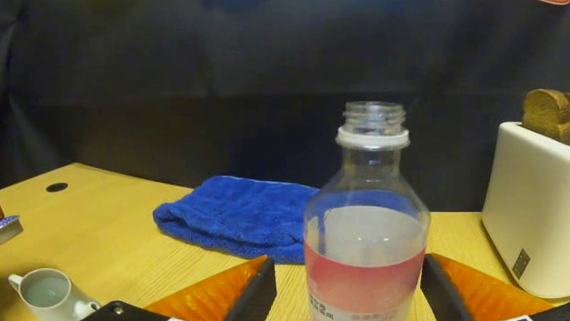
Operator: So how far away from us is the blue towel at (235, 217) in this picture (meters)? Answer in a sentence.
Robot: The blue towel at (235, 217) is at a depth of 0.346 meters.
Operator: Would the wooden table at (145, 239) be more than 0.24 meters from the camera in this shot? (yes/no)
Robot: yes
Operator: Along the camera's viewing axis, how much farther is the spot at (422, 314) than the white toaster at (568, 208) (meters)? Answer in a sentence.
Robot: Relative to the camera, the spot at (422, 314) is deeper than the white toaster at (568, 208) by 0.066 meters.
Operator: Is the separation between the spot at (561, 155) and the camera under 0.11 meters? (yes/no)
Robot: no
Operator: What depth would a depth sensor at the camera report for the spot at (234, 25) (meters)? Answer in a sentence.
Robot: The distance between the lens and the spot at (234, 25) is 0.379 meters.
